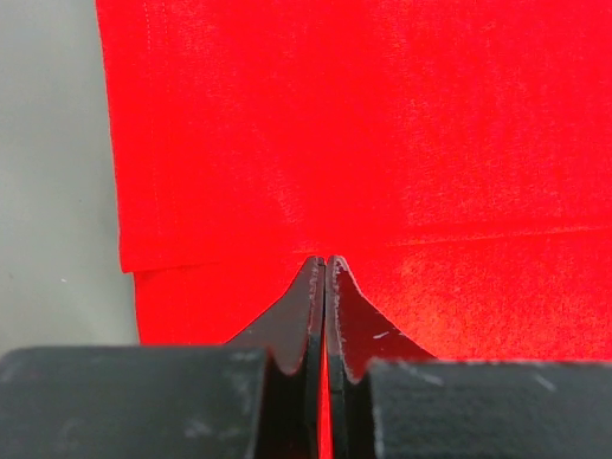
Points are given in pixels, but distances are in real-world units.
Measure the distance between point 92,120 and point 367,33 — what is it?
0.11 m

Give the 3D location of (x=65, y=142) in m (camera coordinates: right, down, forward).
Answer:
(-0.097, -0.035, 0.188)

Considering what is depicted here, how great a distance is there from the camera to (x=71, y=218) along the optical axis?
195 millimetres

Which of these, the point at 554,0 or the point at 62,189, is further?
the point at 62,189

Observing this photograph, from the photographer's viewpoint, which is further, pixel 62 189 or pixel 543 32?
pixel 62 189

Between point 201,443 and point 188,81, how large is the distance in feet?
0.55

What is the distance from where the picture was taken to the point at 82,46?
0.588 feet

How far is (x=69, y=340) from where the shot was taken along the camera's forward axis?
20.8 cm

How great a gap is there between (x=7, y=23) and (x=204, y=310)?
0.14 metres

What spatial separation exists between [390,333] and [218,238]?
11.9 centimetres

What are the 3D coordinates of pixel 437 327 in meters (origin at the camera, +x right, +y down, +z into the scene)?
(0.056, 0.041, 0.197)

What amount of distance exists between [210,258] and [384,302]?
0.246 ft

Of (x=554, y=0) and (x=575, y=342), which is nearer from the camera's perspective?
(x=554, y=0)

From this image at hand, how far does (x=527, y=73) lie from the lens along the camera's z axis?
17.2cm

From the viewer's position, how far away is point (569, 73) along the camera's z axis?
0.17 m

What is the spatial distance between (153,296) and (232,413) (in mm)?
178

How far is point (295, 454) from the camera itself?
6.3cm

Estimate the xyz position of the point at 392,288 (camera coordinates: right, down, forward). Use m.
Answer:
(0.036, 0.024, 0.194)

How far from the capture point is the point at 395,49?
0.17 m

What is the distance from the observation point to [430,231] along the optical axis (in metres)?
0.19

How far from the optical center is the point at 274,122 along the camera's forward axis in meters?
0.18
